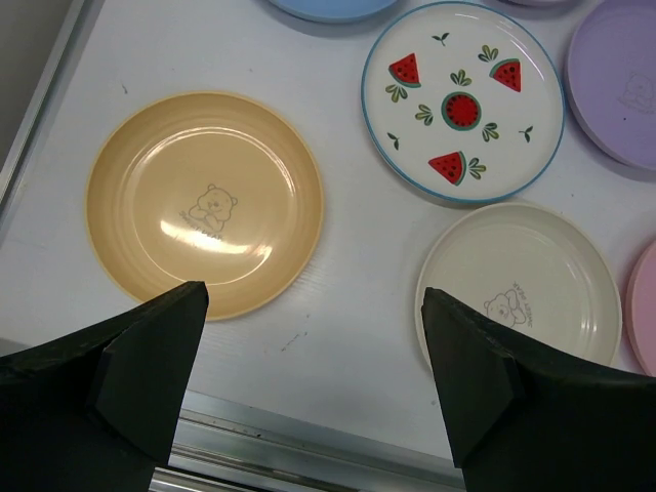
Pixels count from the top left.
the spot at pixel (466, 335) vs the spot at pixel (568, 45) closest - The spot at pixel (466, 335).
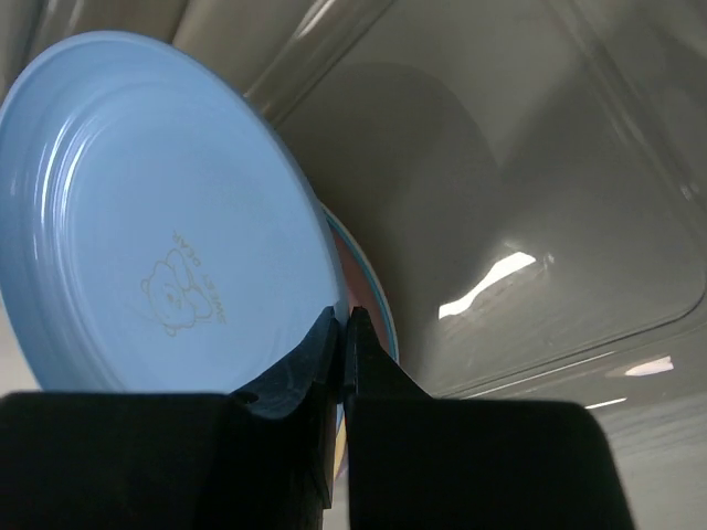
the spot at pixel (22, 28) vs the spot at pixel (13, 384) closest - The spot at pixel (22, 28).
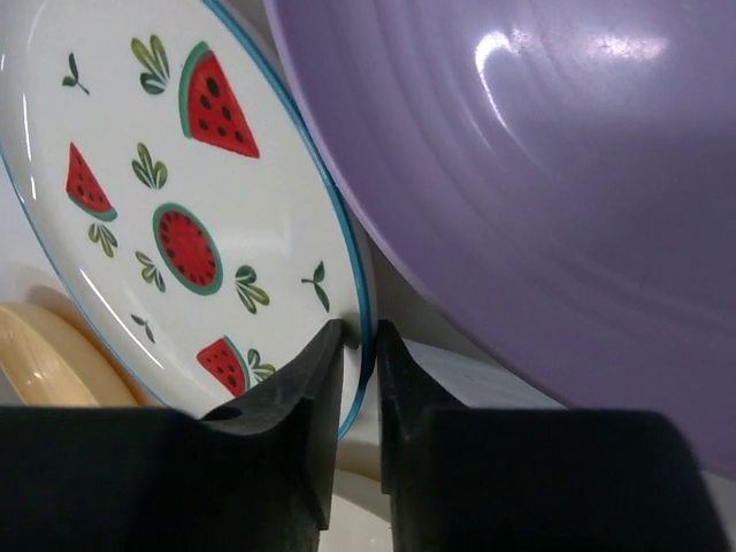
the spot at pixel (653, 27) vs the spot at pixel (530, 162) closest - The spot at pixel (653, 27).
